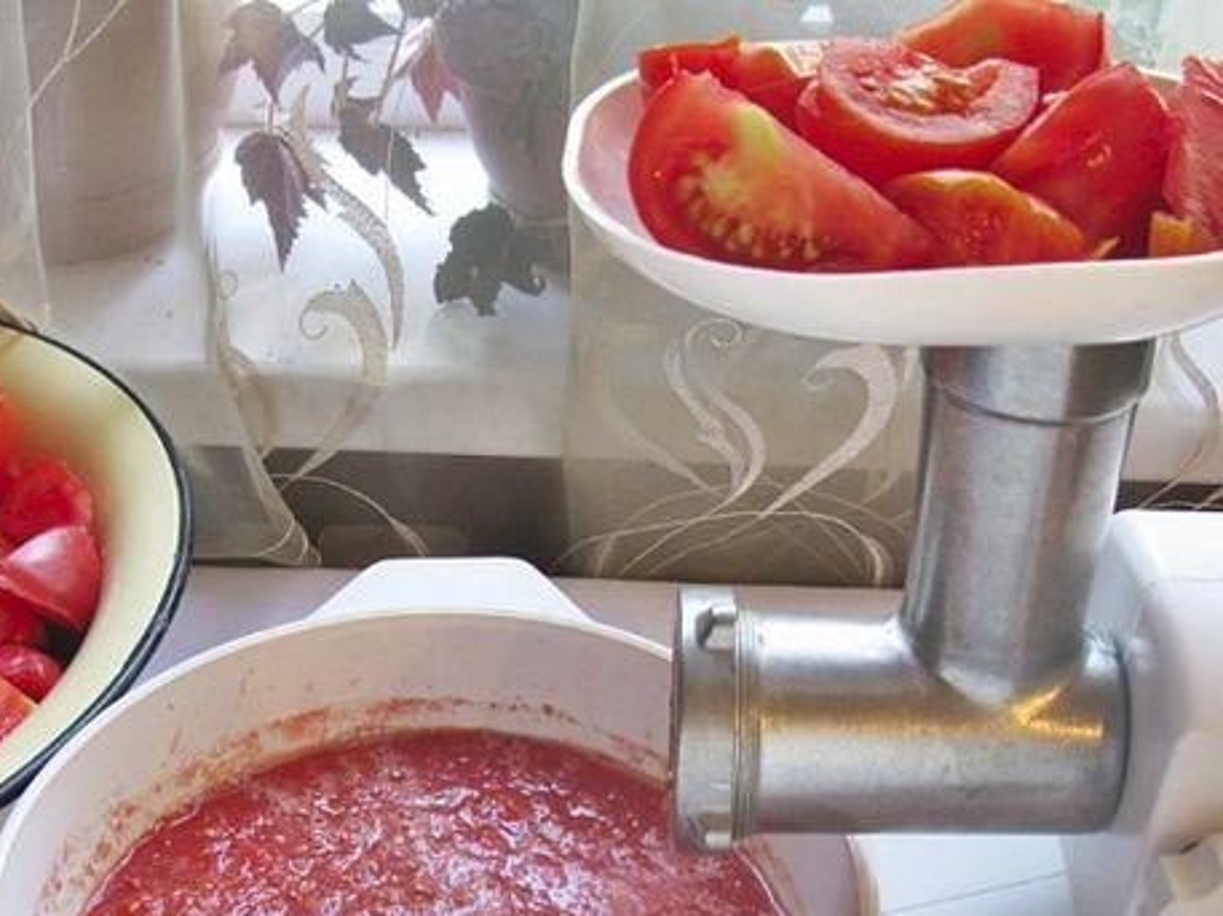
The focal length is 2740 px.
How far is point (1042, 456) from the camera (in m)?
0.664
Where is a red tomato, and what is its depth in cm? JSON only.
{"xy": [756, 188], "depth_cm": 61.6}
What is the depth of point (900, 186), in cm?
62.3
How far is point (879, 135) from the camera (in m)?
0.629
